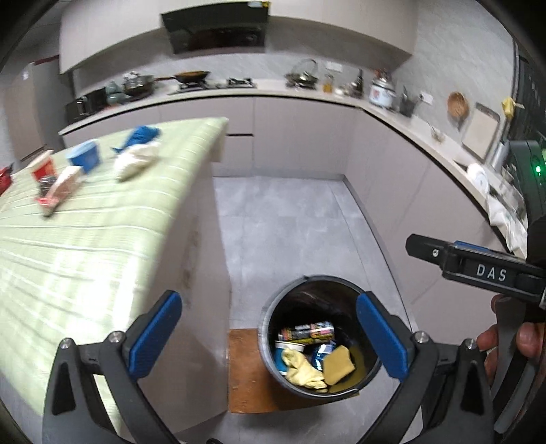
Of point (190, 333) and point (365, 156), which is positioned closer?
point (190, 333)

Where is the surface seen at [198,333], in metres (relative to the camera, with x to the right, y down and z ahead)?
(-0.156, 0.229, 0.418)

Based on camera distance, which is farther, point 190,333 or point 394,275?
point 394,275

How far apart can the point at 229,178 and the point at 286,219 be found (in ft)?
2.404

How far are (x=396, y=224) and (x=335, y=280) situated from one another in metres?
1.001

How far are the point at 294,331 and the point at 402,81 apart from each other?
7.600 feet

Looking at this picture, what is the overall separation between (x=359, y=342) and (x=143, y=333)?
1.496 feet

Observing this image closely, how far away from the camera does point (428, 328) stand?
0.756 m

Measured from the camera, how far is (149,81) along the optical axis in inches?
52.67

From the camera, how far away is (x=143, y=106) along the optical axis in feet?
4.199

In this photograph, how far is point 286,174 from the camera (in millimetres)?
1875

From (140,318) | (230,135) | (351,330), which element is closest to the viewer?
(140,318)

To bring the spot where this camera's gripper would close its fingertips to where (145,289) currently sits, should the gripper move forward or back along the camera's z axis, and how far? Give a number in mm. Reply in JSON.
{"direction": "forward", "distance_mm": 38}

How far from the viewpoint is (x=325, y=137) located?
1.589 metres

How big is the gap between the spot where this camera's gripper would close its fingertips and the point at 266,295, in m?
1.008

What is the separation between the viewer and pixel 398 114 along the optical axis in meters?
1.293

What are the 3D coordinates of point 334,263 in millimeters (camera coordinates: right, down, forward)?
(431, 191, 1261)

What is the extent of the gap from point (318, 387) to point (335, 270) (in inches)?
36.79

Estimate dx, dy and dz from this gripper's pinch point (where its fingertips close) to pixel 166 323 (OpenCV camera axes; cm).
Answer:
(-4.9, 1.0, -4.4)

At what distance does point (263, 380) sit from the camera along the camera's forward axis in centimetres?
45.0

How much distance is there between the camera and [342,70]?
1537 mm

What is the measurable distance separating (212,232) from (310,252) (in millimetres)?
818

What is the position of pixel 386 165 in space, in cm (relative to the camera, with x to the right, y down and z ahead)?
(79.5, -45.0, 116.8)

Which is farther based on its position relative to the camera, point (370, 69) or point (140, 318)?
point (370, 69)

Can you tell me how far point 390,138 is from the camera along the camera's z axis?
3.488 feet

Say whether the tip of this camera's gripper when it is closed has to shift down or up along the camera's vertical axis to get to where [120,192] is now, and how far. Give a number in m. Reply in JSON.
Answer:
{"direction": "up", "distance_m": 0.096}

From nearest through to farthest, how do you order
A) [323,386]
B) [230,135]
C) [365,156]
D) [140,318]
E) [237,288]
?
[140,318], [323,386], [237,288], [365,156], [230,135]
